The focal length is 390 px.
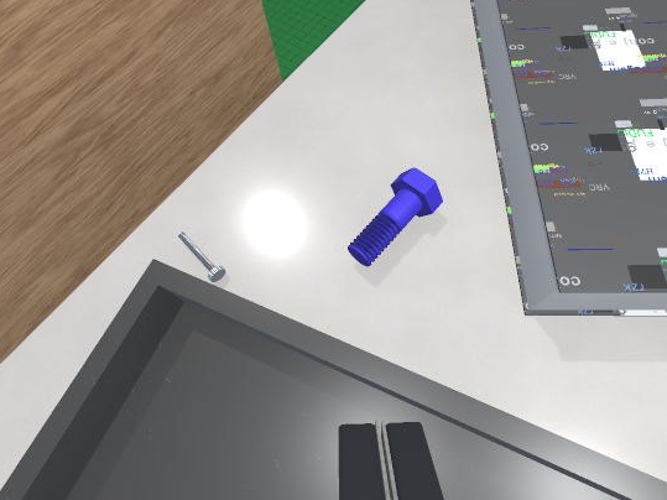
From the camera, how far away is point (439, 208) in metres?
0.17

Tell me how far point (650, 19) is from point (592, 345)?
13.7cm

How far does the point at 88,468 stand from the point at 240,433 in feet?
0.17

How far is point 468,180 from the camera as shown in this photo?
172 mm

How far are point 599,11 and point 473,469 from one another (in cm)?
18.9

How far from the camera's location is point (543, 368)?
13.9 cm

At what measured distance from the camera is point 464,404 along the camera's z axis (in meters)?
0.12

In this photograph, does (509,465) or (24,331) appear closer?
(509,465)

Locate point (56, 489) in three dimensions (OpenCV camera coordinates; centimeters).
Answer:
(-8.8, 7.6, 12.8)

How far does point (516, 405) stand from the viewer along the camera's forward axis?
0.444 feet

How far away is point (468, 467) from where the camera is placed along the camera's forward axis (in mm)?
127

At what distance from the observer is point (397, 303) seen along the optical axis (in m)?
0.15

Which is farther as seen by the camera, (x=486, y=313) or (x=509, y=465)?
(x=486, y=313)

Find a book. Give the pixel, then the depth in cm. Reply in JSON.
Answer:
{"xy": [614, 123], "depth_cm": 14.0}

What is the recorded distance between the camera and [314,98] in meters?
0.20

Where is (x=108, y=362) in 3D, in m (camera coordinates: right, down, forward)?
(-0.073, 0.036, 0.129)

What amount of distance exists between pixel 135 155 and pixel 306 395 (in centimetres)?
53.5

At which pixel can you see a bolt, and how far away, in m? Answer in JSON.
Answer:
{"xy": [396, 214], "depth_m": 0.151}
